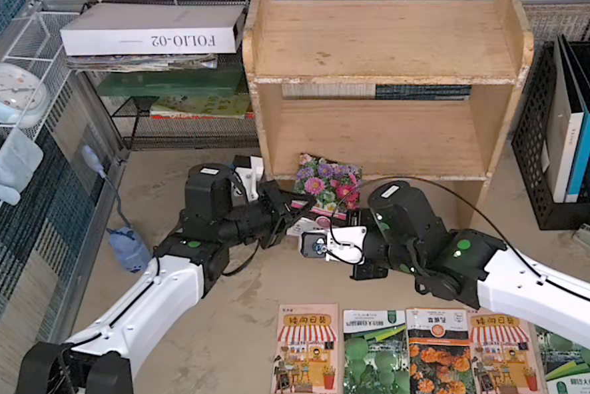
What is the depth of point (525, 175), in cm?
115.7
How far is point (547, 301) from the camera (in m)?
0.518
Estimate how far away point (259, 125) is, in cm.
79.3
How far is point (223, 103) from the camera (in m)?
1.030
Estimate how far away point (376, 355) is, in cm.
89.1
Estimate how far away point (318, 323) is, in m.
0.936
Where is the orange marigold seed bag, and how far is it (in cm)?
(441, 370), 87.7 cm
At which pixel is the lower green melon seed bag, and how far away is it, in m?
(377, 374), 0.874 m
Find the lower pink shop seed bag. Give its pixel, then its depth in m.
(305, 360), 0.893 m
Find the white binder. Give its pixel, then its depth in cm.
(565, 130), 86.6 cm
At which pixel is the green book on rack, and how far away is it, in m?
(176, 90), 0.953 m
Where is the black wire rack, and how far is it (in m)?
(201, 99), 1.039 m
